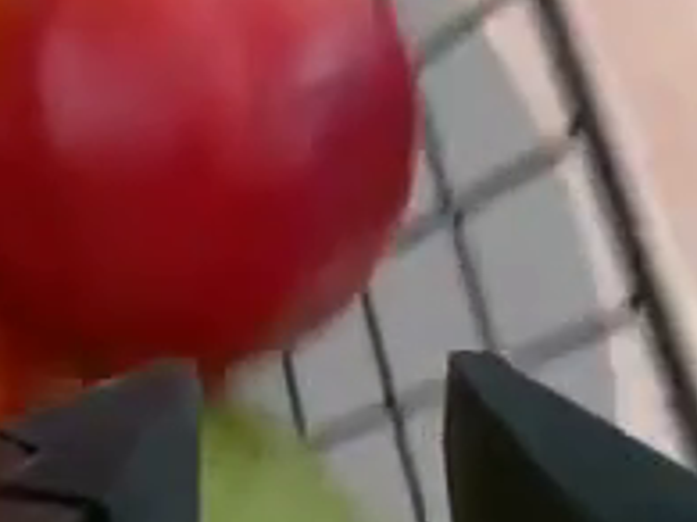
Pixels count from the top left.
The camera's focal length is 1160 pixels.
nearest to cam (the spot at (69, 141)|the spot at (470, 316)): The spot at (69, 141)
the red pomegranate-like fruit located at (180, 130) ↔ the spot at (305, 8) distance: 0.029 metres
camera proximity the red pomegranate-like fruit located at (180, 130) vs the spot at (691, 234): The red pomegranate-like fruit located at (180, 130)
which nearer the spot at (305, 8) or the spot at (598, 516): The spot at (598, 516)
distance between the spot at (598, 516) and the spot at (141, 216): 0.114 metres
range to the spot at (473, 184): 0.326 metres
